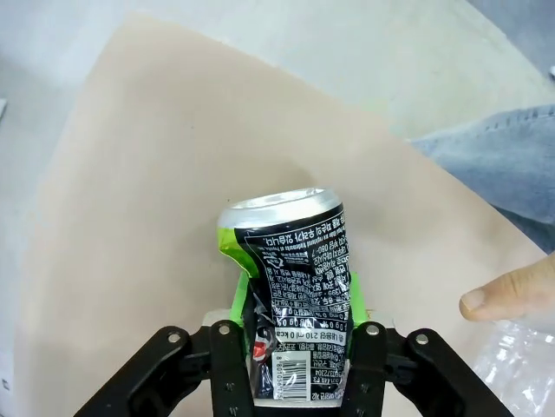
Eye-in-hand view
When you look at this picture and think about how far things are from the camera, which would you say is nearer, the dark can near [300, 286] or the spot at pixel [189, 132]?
The dark can near [300, 286].
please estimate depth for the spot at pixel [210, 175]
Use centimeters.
15.1 centimeters.
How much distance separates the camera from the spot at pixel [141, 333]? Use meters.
0.157 meters.
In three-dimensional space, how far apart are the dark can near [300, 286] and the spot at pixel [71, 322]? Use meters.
0.144 meters.
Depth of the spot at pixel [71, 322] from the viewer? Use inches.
6.0 inches.
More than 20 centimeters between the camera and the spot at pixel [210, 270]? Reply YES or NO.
NO.
